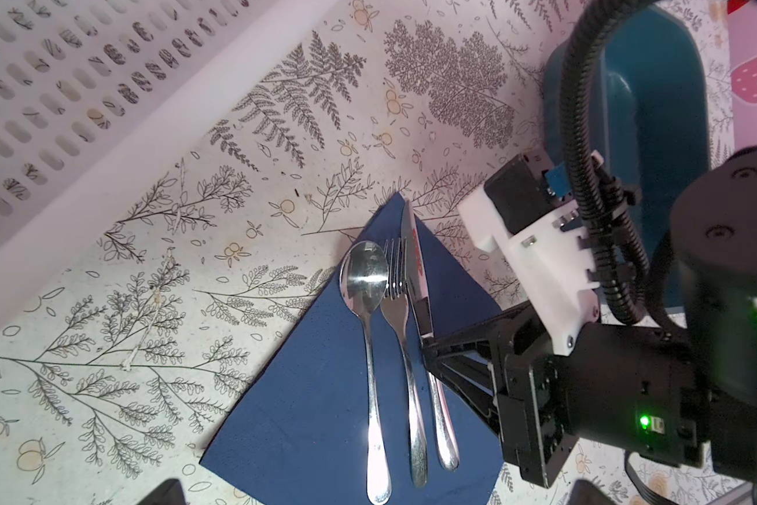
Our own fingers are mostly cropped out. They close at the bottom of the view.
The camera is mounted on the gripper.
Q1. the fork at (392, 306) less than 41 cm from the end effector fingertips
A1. yes

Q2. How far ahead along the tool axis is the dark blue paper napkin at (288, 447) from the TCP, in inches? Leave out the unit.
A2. 4.2

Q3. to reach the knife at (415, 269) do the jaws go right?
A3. yes

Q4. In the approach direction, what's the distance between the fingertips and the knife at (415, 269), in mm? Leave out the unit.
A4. 192

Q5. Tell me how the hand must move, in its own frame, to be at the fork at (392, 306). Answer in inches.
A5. right: 0.5, down: 2.0, forward: 6.8

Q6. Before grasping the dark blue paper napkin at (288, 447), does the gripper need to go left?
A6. yes

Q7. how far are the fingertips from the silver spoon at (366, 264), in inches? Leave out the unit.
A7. 6.7

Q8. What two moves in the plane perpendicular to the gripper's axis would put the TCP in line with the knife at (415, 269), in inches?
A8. right: 1.2, down: 1.3

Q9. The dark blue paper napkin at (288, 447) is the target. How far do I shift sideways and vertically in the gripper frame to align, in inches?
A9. left: 2.1, down: 4.1

